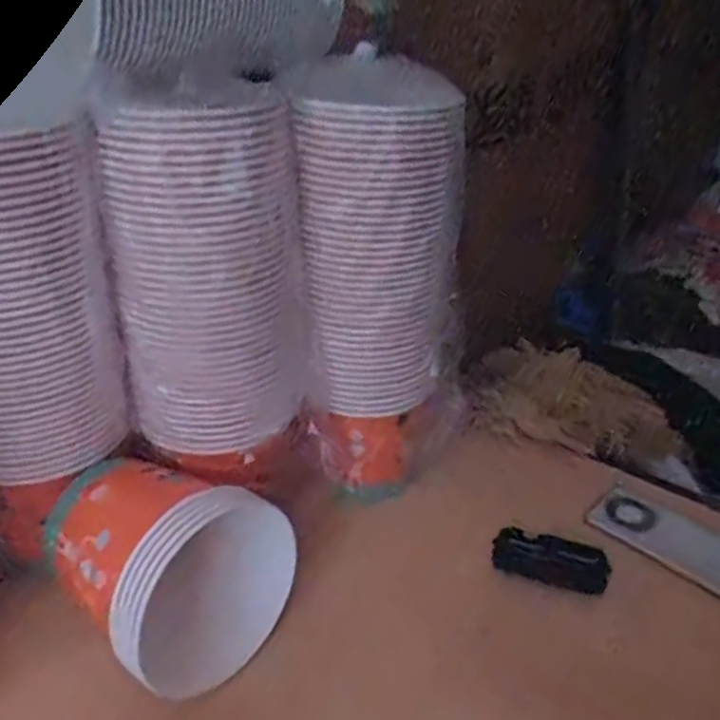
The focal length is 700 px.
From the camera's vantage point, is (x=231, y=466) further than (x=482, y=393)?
No

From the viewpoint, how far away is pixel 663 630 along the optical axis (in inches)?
30.23

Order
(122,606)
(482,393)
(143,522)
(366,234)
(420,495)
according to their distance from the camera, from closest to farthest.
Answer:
(122,606)
(143,522)
(366,234)
(420,495)
(482,393)

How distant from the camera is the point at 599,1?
28.9 cm

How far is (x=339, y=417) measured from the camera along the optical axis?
68.6 cm

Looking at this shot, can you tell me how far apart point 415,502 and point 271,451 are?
0.20 metres

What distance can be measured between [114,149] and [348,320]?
25.1 centimetres

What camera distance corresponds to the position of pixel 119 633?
512mm

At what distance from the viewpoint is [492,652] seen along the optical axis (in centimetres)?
83.5

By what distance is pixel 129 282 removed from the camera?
569 mm

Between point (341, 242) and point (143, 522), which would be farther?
point (341, 242)

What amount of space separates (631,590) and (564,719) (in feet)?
0.67

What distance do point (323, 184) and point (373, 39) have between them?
6.31 inches

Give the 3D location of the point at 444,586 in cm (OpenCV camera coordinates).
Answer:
(9.8, 26.4, 81.3)

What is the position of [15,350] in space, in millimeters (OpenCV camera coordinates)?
(-282, -8, 571)

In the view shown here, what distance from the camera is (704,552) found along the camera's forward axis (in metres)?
0.74

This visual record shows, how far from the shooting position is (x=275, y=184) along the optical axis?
22.43 inches

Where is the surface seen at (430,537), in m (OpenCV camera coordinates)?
(0.080, 0.200, 0.787)

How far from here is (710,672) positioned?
770 mm

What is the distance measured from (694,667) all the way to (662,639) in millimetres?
47

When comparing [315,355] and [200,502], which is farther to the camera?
[315,355]

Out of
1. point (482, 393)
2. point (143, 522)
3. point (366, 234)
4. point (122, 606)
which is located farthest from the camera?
point (482, 393)

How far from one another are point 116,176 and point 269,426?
25.2cm
